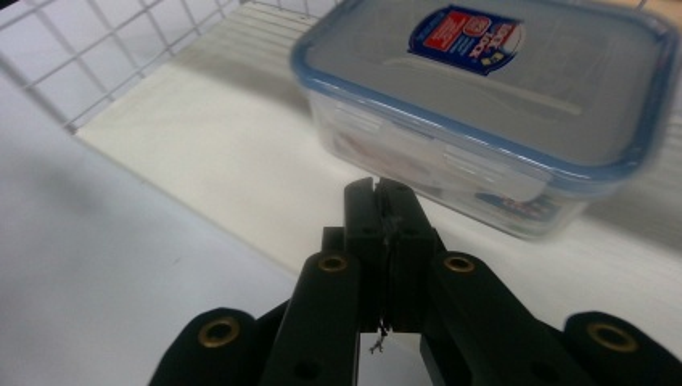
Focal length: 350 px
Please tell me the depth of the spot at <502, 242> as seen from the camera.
Around 138 millimeters
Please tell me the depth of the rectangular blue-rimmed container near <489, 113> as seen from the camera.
Around 108 millimeters
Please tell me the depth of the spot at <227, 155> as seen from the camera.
Around 179 millimeters
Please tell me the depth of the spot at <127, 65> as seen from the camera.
Around 252 millimeters
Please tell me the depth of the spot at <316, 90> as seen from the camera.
Around 128 millimeters
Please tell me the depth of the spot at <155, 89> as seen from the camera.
Around 214 millimeters
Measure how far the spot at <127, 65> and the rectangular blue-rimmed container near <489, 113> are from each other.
Around 257 millimeters
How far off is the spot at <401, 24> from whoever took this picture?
Around 138 millimeters
